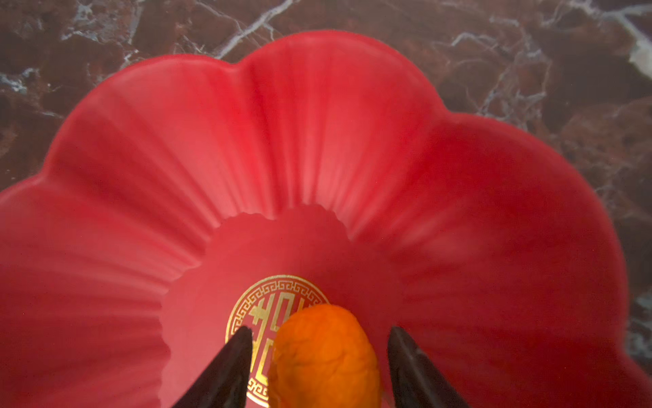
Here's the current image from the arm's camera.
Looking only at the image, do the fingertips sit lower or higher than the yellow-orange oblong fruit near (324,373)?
higher
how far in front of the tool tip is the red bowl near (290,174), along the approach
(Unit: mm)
57 millimetres
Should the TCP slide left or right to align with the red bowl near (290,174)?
left
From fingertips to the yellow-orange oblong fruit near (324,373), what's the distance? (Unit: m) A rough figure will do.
0.02 metres
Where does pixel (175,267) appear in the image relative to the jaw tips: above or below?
above
